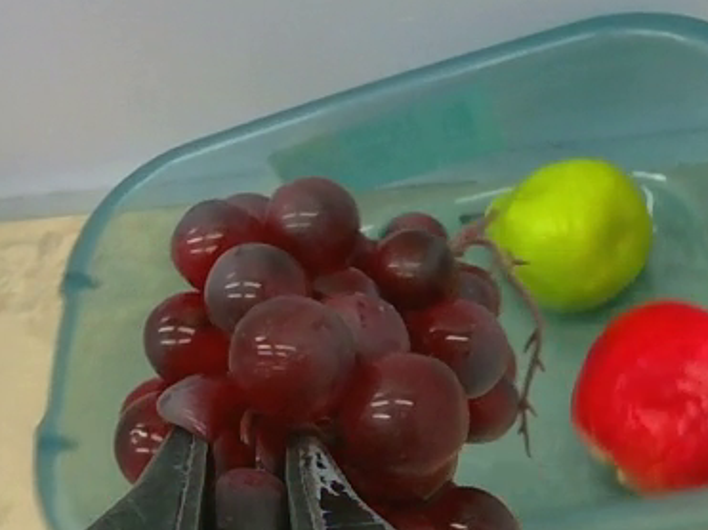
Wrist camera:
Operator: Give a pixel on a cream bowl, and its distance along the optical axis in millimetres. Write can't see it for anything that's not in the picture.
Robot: can't see it
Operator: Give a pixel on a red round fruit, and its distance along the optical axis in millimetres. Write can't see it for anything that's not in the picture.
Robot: (678, 393), 306 millimeters
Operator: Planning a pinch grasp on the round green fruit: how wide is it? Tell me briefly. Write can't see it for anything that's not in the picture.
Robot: It measures about 67 millimeters.
